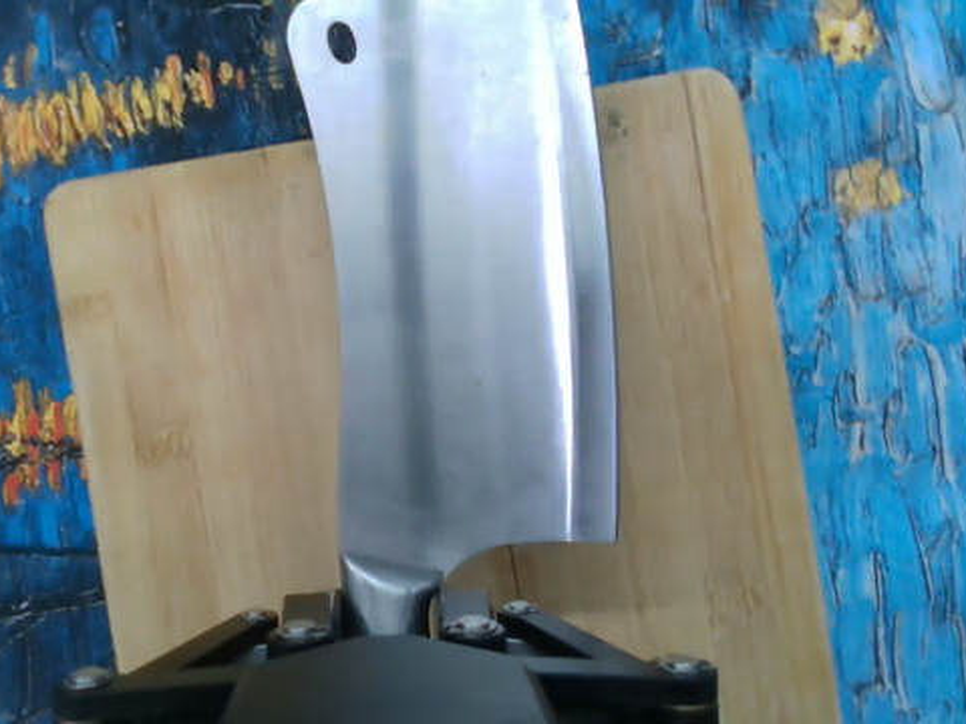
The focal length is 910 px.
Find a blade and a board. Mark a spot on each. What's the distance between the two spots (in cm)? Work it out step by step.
Blade: at (449, 109), depth ≈ 18.0 cm
Board: at (190, 242), depth ≈ 30.6 cm
Difference across the image ≈ 8.2 cm
Depth difference = 30.6 − 18.0 = 12.6 cm
Total distance = √(difference across the image² + depth difference²) = √(8.2² + 12.6²) = 15.0 cm
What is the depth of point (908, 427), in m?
0.312
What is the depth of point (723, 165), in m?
0.298
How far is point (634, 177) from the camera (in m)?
0.299
